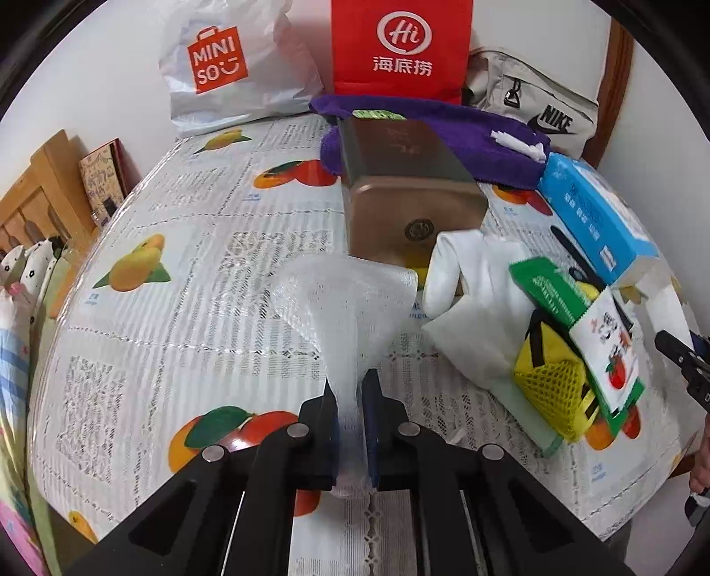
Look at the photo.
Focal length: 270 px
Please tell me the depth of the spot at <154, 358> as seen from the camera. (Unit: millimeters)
It's about 134mm away.

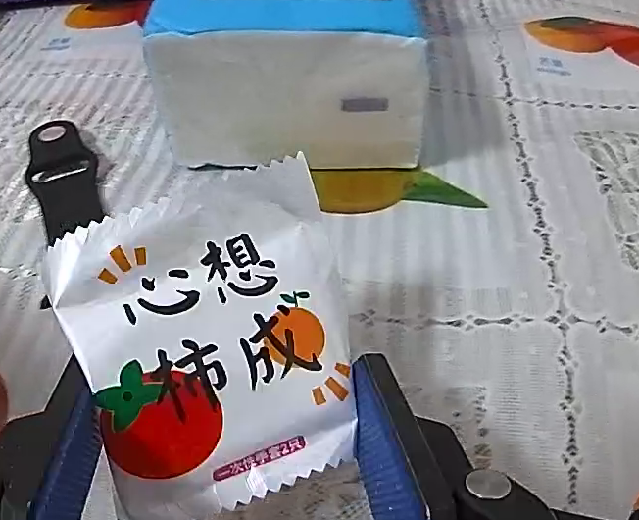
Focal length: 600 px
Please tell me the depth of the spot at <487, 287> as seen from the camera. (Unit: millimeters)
It's about 173mm away.

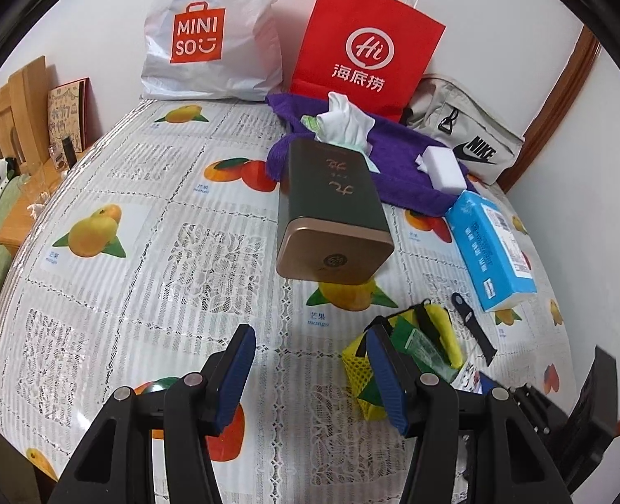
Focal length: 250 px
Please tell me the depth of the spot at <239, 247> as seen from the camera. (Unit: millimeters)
It's about 209mm away.

